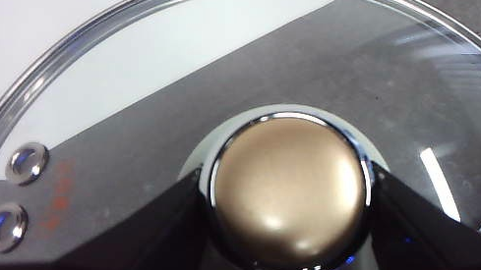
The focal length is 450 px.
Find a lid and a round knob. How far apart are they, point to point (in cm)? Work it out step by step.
Lid: pixel (141, 96), depth ≈ 85.1 cm
Round knob: pixel (290, 187), depth ≈ 10.0 cm
Difference across the image ≈ 27.9 cm
Depth difference = 85.1 - 10.0 = 75.1 cm
Distance = √(difference across the image² + depth difference²) = √(27.9² + 75.1²) = 80.1 cm
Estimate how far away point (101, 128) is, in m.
0.797
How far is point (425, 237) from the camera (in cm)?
8.7
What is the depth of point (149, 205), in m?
0.107
